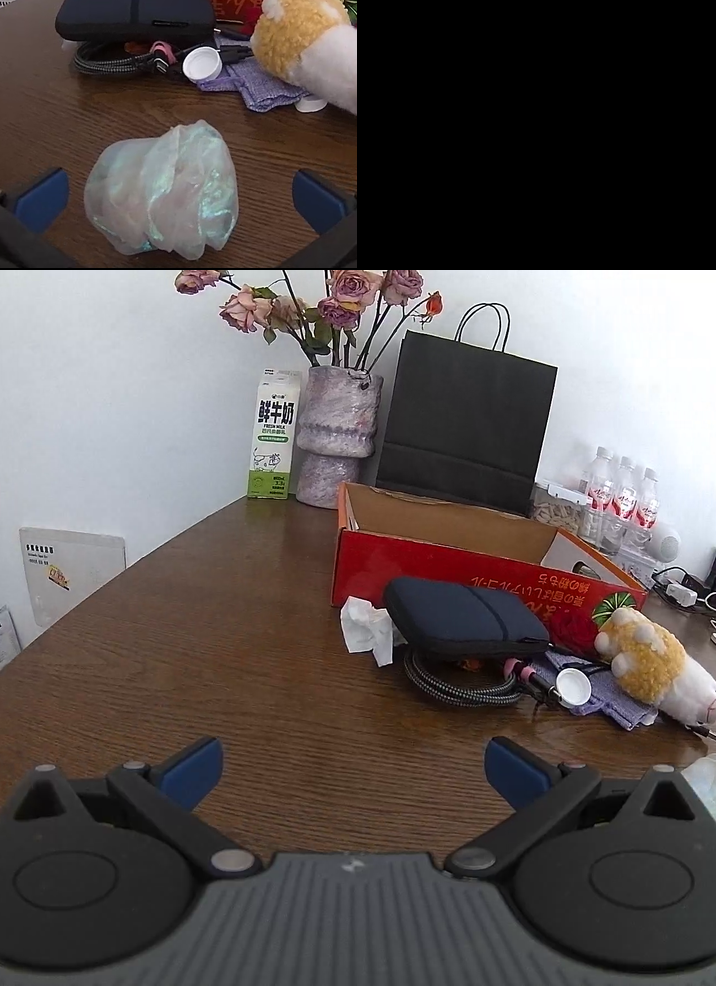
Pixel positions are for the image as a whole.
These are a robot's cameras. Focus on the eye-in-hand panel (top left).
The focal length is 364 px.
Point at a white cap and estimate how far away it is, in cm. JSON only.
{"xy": [203, 64], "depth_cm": 28.2}
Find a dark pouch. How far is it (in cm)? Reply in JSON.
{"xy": [135, 22], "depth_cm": 30.3}
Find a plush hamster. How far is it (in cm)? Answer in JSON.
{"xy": [327, 53], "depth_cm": 21.1}
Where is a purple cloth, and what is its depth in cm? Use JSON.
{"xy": [253, 83], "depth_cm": 26.0}
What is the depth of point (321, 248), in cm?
6.4
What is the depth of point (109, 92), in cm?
29.4
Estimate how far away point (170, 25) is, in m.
0.305
